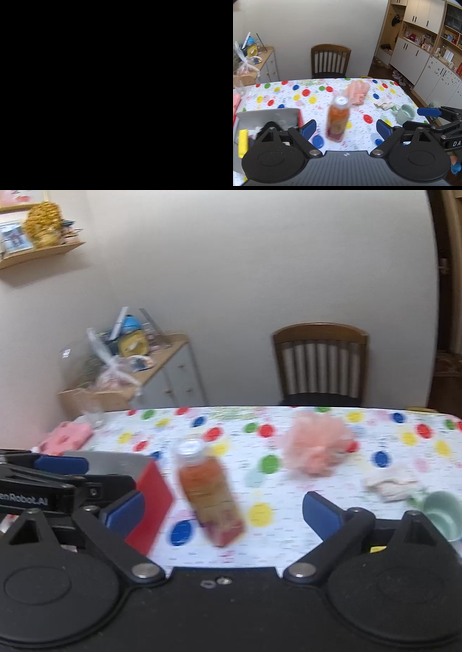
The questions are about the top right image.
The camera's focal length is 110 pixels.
### From where this photo was taken, how far away is the wooden chair at 330,59 in millimeters?
approx. 1214 mm

### Find the distance between the red-sided box at 268,115 and the camera. (Unit: millimeters)
approx. 284 mm

### Who is nearer to the camera, the desk at 276,91 or the orange bottle at 337,120?
the orange bottle

### How much distance separates the camera from the white cloth at 383,103 in millimeters?
approx. 517 mm

### Compared to the spot at 325,113, how much farther from the lens is the spot at 278,38 in millimeters?
approx. 380 mm

### So which is further, the spot at 306,163 or the spot at 351,15?
the spot at 351,15

